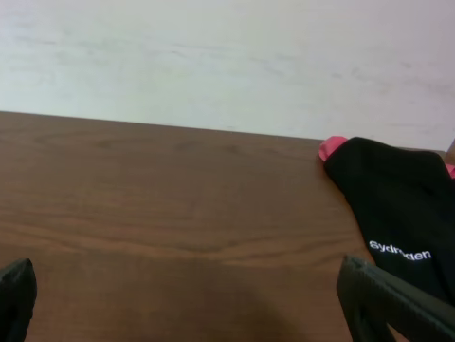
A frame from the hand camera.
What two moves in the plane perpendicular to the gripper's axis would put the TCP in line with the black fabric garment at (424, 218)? right by 296mm, down by 140mm
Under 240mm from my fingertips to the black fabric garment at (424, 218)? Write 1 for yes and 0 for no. 0
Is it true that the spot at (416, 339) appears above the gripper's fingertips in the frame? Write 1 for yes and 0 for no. 0
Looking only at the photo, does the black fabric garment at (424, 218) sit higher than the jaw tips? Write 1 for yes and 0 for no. 1
